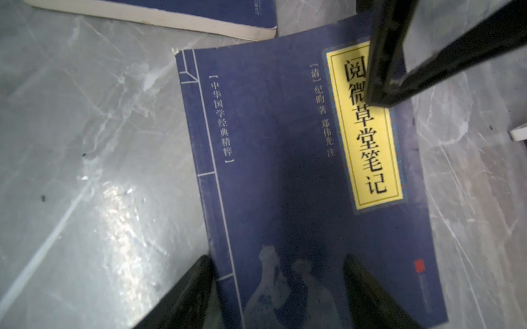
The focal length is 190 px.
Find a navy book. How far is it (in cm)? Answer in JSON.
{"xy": [308, 162], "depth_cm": 10.3}
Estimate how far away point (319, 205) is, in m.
0.102
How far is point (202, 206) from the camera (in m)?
0.097
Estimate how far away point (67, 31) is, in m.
0.093
